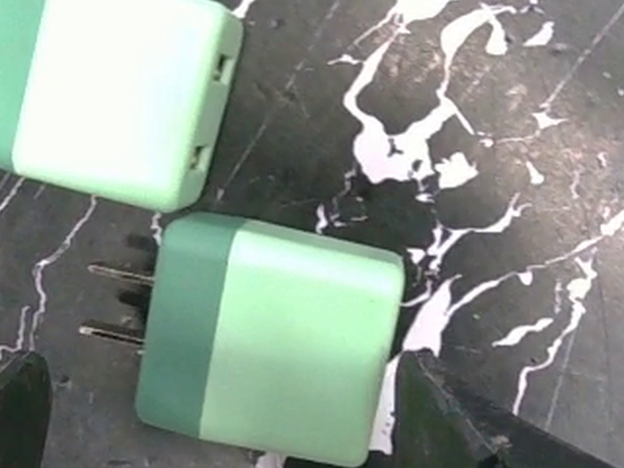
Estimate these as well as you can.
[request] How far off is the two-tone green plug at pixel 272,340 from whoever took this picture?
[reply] I'd estimate 15.2 cm.
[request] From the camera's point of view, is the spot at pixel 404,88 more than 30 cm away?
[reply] No
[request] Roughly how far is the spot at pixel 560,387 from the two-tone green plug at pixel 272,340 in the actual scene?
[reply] About 6.5 cm apart.
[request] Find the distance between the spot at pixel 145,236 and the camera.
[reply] Roughly 18.3 cm.
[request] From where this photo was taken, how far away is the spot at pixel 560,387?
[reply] Close to 17.6 cm.
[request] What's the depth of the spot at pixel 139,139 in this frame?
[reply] Estimated at 15.4 cm.
